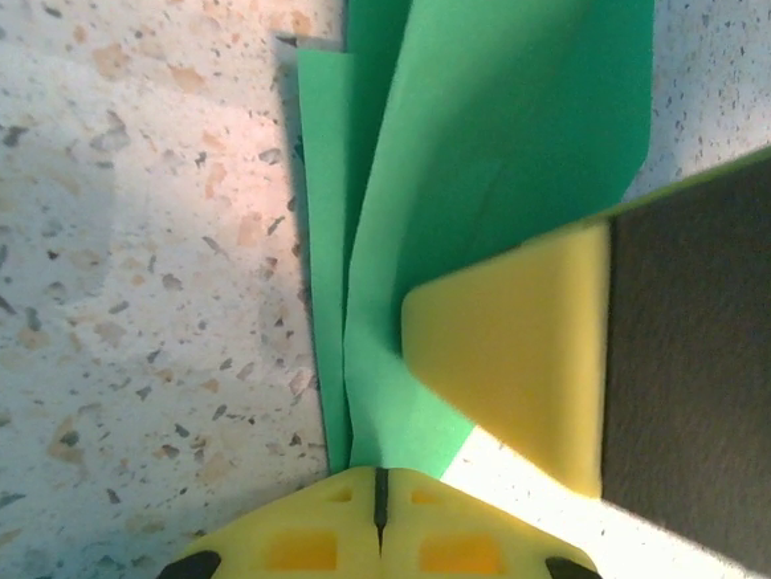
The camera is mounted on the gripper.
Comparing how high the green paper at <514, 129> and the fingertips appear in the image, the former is higher.
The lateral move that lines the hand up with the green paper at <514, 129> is 3 centimetres right.
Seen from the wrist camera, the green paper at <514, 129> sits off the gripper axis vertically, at 6 centimetres up.
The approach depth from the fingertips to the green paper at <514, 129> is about 4 centimetres.
